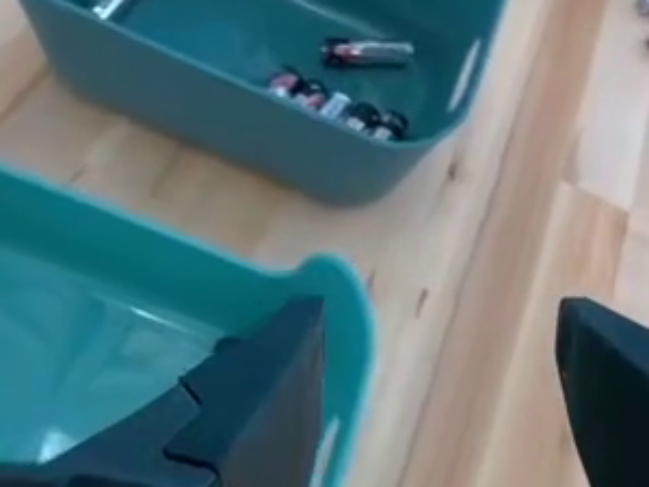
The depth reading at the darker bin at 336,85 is 15 inches.
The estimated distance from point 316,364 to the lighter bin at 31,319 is 9 inches.
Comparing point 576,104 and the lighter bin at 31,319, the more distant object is point 576,104.
